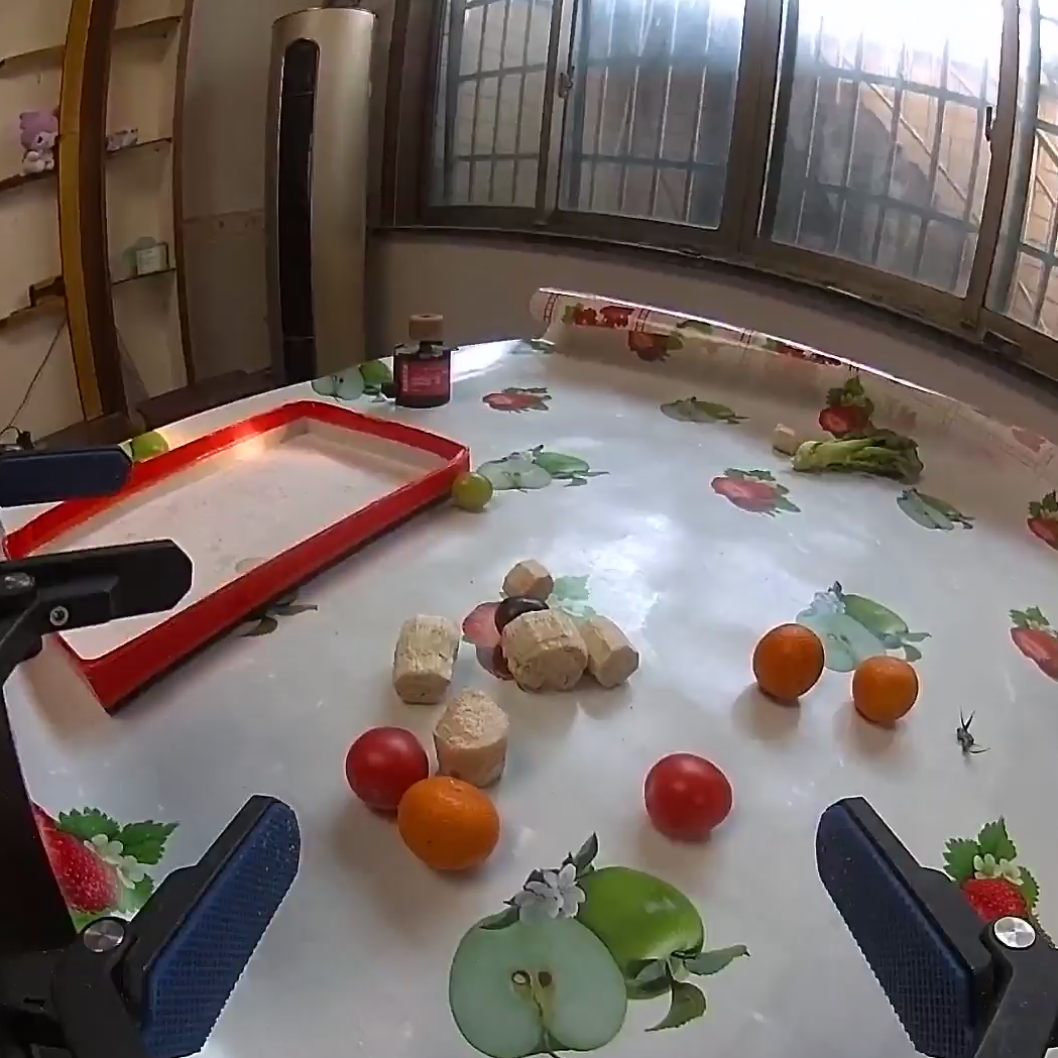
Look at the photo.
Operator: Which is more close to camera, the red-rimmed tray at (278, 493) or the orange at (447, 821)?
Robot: The orange is nearer.
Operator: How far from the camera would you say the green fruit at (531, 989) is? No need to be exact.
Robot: 18 centimeters from the camera.
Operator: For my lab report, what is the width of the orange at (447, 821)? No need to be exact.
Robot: Roughly 4 centimeters.
